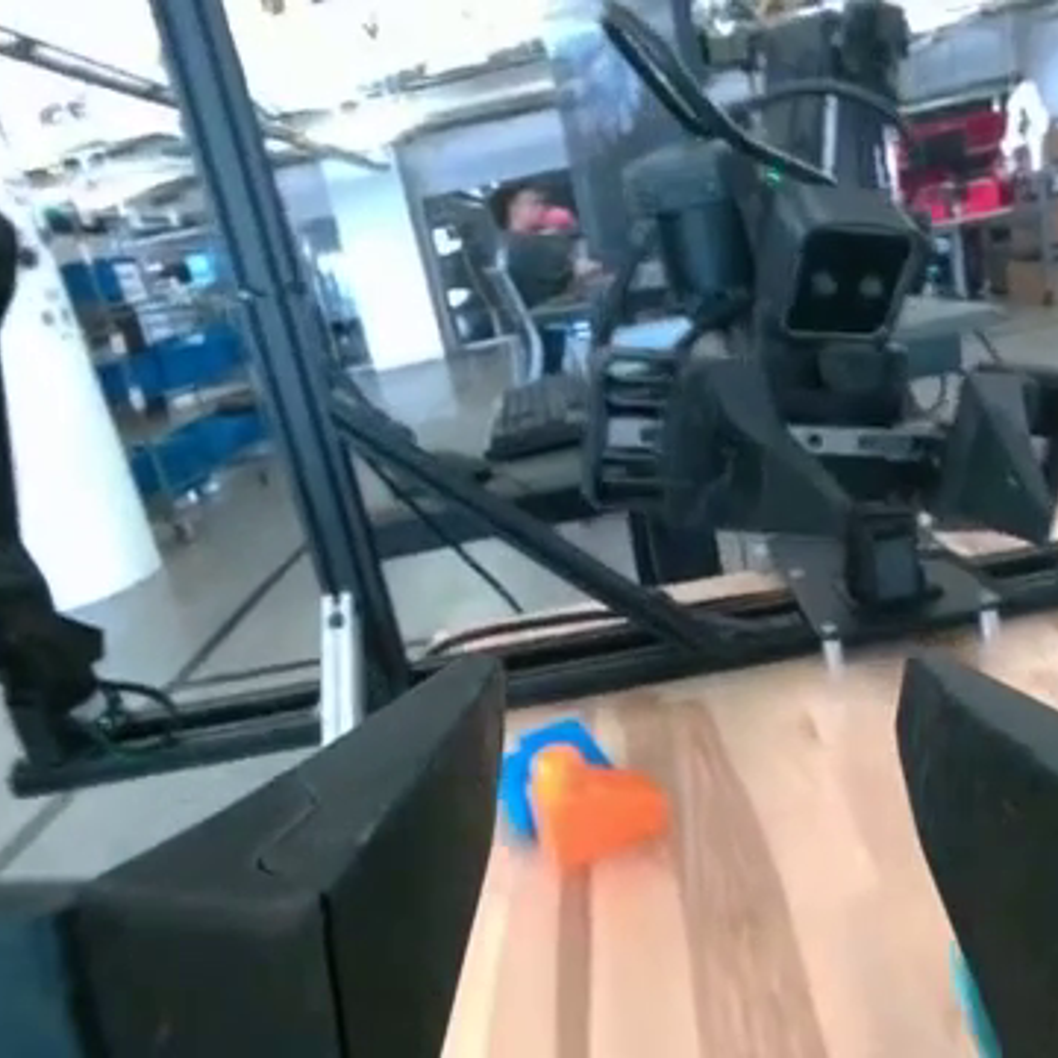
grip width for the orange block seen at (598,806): 6 cm
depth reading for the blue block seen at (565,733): 55 cm
